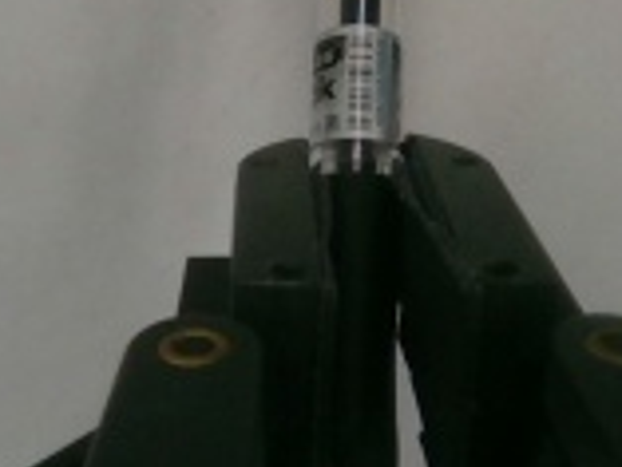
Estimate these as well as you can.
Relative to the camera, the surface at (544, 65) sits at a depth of 17 cm.
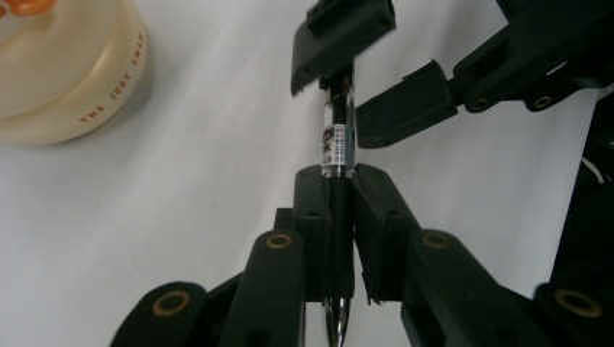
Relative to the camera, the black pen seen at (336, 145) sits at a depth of 9 cm.
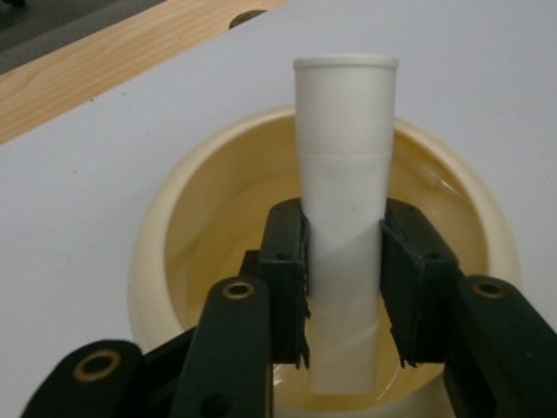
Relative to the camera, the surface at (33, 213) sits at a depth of 22 cm.
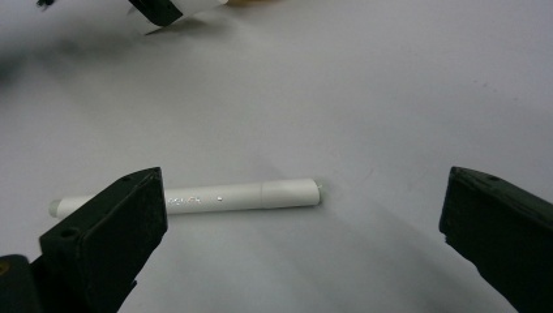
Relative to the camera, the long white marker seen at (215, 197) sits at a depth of 14 cm.
